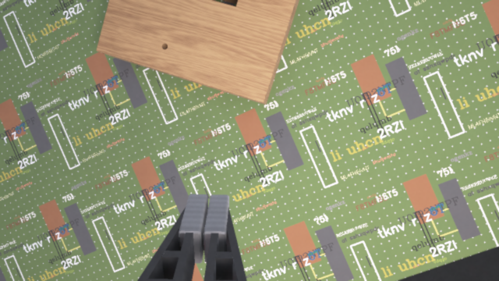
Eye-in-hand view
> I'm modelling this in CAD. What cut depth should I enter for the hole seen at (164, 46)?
About 1.1 centimetres
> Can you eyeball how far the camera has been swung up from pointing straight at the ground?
About 8°
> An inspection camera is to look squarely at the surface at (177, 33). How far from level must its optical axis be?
About 90°
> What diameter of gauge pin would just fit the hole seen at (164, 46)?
About 0.7 centimetres
